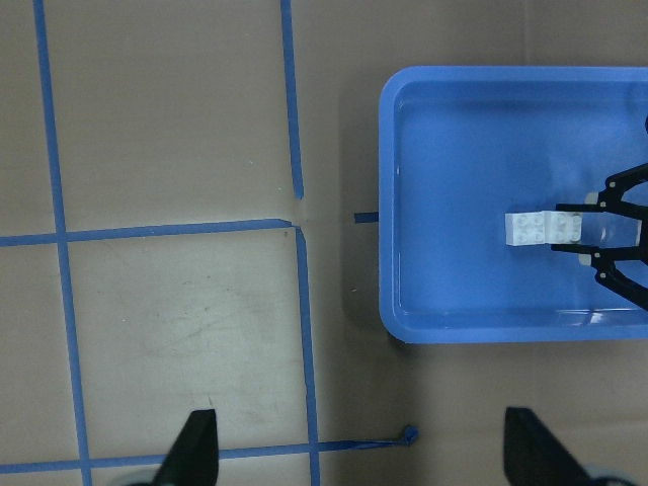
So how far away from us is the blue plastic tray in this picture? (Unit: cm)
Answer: The blue plastic tray has a depth from the camera of 47.7cm.
